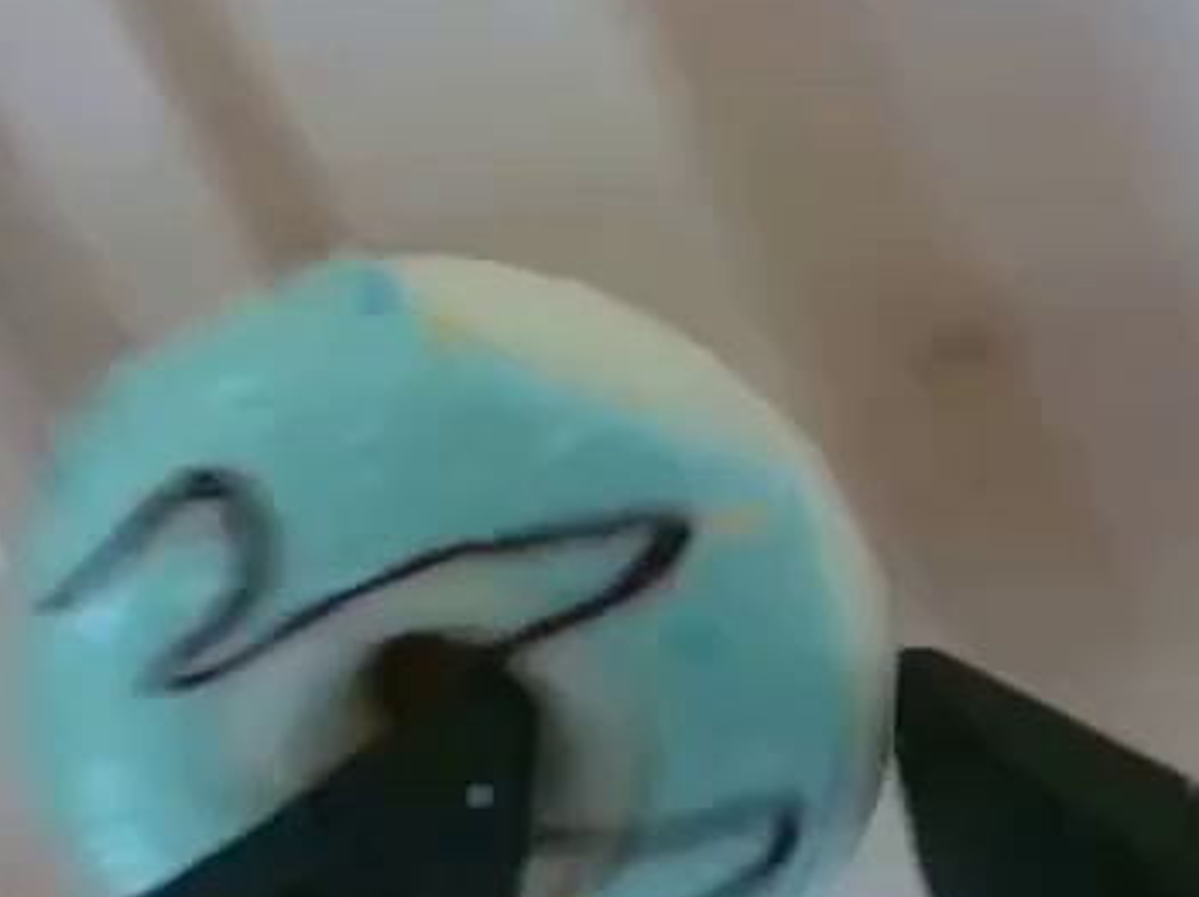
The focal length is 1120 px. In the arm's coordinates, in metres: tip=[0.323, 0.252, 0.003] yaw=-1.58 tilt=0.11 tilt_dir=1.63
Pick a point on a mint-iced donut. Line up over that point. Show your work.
Mint-iced donut: pixel (436, 511)
Going straight down, the gripper lands at: (712, 690)
Offset right in the picture ≈ -0.021 m
Offset up in the picture ≈ 0.026 m
Picture right, in the arm's axes = (cos(yaw), sin(yaw)) = (cos(-1.58), sin(-1.58)) = (-0.009, -1.000)
Picture up, in the arm's axes = (-sin(yaw), cos(yaw)) = (1.000, -0.009)
Move = offset right × picture right + offset up × picture up = -0.021 × (-0.009, -1.000) + 0.026 × (1.000, -0.009) = (0.026, 0.021) m
Goal = tip + move = (0.323, 0.252) + (0.026, 0.021) = (0.349, 0.273) m
Distance to move = √(0.026² + 0.021²) = 0.033 m
Lined up to begin with (within 0.02 m)? 0.033 ≥ 0.02, so no
